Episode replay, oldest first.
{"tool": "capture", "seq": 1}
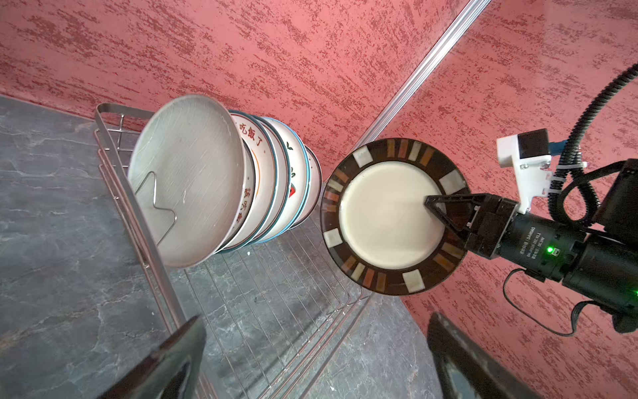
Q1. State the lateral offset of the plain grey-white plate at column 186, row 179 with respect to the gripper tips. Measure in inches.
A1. Left by 6.6 inches

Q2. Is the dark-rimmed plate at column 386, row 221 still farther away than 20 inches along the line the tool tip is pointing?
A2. No

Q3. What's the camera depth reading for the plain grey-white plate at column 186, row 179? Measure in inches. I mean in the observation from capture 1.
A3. 11.6 inches

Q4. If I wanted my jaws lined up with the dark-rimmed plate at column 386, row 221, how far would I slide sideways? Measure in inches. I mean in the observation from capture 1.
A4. Right by 4.5 inches

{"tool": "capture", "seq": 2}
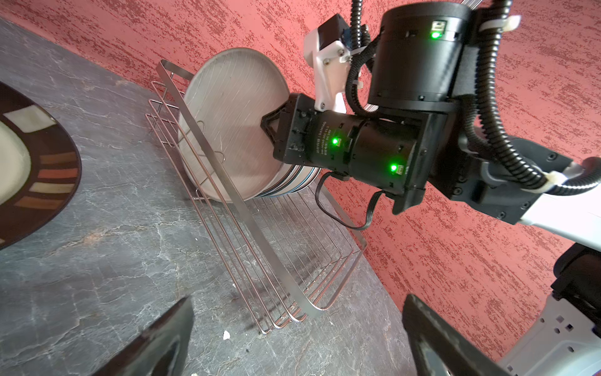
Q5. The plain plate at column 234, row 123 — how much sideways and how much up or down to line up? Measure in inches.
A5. Left by 3.8 inches / up by 0.9 inches

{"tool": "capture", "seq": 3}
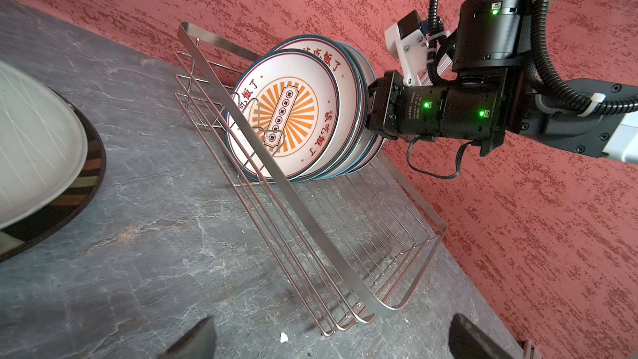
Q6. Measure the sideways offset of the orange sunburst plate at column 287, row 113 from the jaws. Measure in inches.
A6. Left by 2.4 inches

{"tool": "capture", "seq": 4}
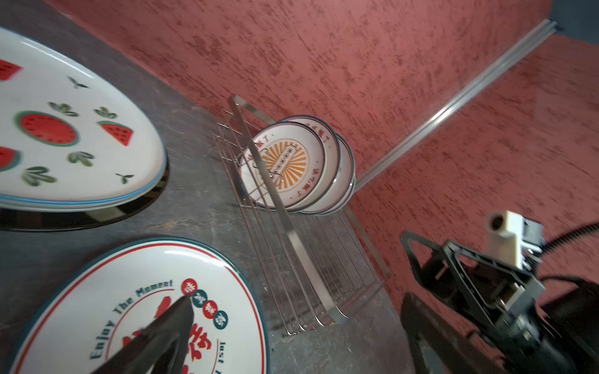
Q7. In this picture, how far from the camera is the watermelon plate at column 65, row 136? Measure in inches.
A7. 8.2 inches

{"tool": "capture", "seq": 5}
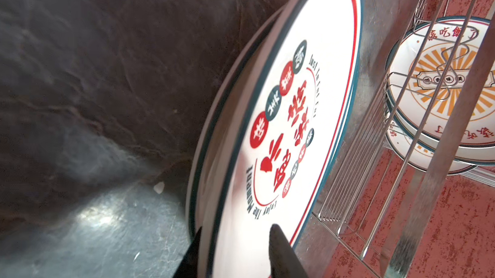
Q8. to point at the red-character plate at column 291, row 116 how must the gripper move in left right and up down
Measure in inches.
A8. Right by 1.6 inches / up by 0.9 inches

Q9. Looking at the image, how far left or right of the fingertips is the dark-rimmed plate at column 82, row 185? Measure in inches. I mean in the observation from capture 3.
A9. Left by 8.0 inches

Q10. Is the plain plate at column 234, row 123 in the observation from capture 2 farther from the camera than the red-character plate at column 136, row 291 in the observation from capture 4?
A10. Yes

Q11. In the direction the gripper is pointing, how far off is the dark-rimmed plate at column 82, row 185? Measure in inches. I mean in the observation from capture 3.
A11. 4.6 inches

